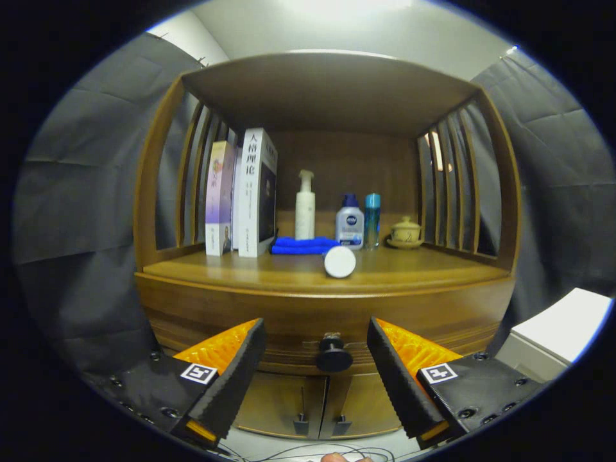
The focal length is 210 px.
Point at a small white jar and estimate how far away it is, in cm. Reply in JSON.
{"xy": [340, 262], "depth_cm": 23.7}
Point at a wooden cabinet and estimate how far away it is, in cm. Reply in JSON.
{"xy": [322, 308], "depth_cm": 20.5}
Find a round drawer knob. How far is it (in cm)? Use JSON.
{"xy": [333, 358], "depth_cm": 16.5}
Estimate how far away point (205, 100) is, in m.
0.29
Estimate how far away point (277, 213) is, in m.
0.54
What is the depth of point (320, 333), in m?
0.20
